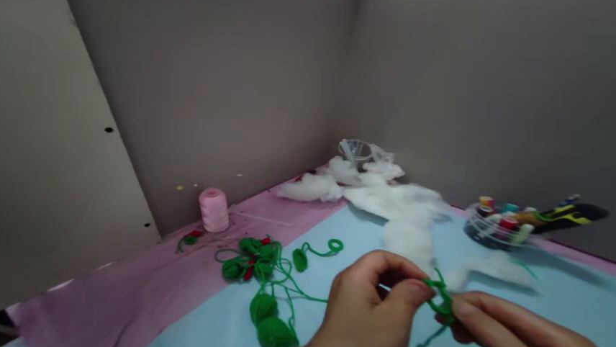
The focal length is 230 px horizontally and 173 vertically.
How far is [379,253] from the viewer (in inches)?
9.57

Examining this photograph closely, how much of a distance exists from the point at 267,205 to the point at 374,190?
0.785 ft

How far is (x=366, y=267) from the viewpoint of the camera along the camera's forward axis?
9.00 inches

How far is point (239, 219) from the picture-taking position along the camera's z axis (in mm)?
480

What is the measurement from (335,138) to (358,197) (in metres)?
0.249

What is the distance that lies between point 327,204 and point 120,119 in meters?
0.466

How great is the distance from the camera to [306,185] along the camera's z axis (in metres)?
0.528

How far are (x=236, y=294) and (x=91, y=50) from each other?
456 millimetres

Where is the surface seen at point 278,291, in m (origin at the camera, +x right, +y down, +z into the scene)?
(-0.045, 0.214, 0.346)

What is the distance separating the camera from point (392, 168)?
59.5 centimetres

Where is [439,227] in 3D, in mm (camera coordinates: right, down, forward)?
(254, 138, 551)

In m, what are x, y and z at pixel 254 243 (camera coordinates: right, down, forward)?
(-0.092, 0.155, 0.397)

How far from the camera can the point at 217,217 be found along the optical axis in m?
0.418

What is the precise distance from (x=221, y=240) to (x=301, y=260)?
0.146 metres

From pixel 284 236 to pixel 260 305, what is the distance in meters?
0.153

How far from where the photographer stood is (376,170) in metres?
0.590

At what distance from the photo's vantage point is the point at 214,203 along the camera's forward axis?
397mm

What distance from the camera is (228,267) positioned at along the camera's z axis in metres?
0.356
